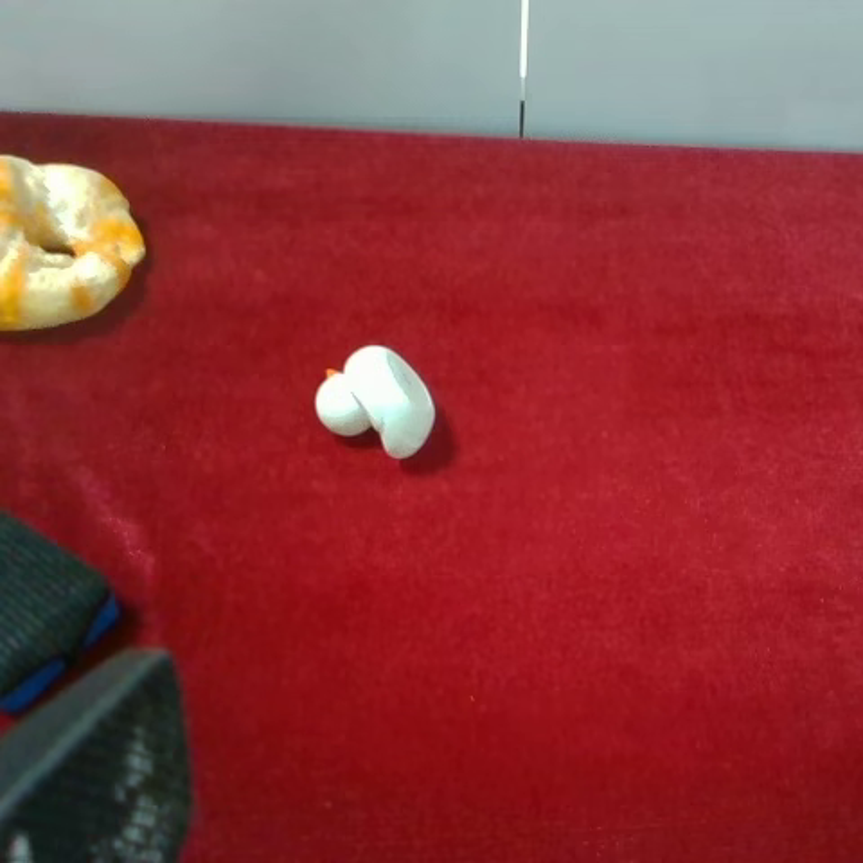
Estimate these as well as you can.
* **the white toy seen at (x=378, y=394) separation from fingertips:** 36 cm
